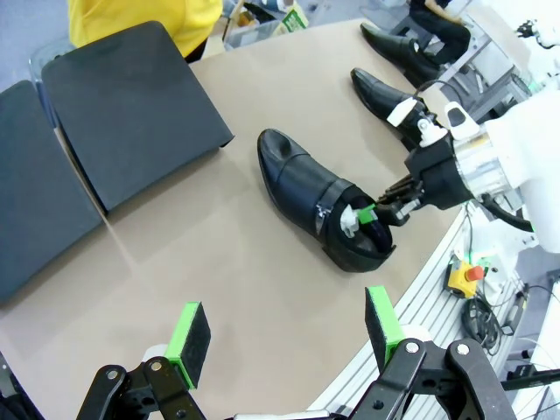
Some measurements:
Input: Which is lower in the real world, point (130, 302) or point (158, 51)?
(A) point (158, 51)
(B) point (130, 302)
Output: B
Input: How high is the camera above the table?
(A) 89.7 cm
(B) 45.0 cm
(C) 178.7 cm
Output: B
